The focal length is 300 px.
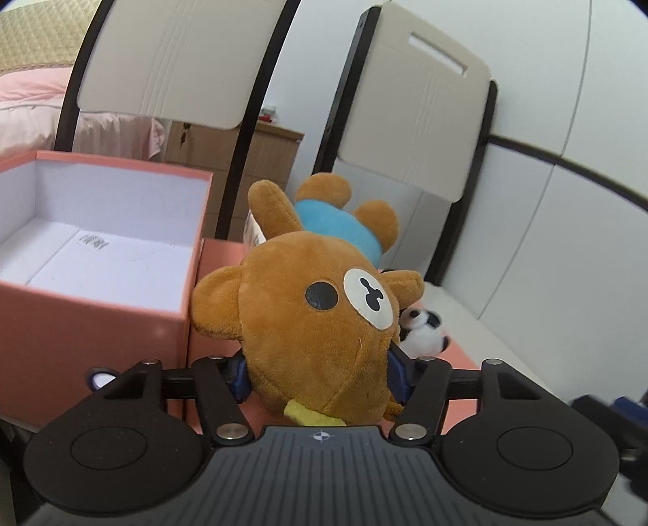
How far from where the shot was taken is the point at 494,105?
509 millimetres

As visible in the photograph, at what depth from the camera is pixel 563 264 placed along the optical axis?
1.256ft

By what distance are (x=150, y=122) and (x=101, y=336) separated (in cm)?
107.0

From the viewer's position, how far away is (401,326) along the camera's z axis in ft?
0.803

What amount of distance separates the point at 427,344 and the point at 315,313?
154mm

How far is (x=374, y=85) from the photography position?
1.414 ft

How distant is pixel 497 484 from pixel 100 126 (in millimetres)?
779

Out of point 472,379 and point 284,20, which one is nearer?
point 472,379

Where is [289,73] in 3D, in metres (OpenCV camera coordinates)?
(-0.138, -0.856, 1.102)

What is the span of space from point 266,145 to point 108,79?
0.573 m

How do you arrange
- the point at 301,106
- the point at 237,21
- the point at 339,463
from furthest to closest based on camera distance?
the point at 301,106
the point at 237,21
the point at 339,463

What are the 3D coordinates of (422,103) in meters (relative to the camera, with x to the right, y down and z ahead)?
(0.185, -0.306, 0.469)

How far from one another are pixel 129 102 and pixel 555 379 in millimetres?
801

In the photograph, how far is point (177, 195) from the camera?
376 mm

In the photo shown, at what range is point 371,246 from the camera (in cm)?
24.1

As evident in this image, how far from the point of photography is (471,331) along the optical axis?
1.565 feet

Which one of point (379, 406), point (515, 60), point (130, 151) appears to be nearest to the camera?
point (379, 406)

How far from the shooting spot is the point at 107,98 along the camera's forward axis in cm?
32.3

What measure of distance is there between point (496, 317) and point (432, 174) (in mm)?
297

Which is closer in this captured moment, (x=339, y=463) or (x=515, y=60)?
(x=339, y=463)

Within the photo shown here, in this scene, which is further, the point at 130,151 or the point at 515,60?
the point at 130,151

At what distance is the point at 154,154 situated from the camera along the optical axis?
0.898 meters

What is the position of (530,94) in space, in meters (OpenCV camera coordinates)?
(0.437, -0.370, 0.438)
